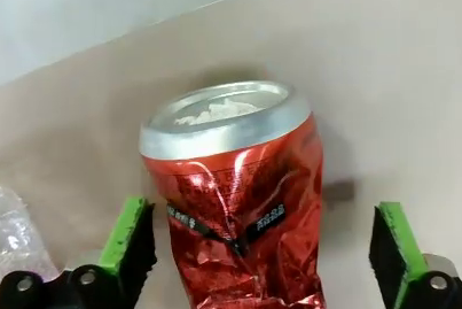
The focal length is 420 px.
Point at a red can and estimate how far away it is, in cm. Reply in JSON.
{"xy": [235, 170], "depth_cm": 10.5}
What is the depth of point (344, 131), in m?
0.152
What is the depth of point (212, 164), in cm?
10.5
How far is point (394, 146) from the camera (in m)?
0.155
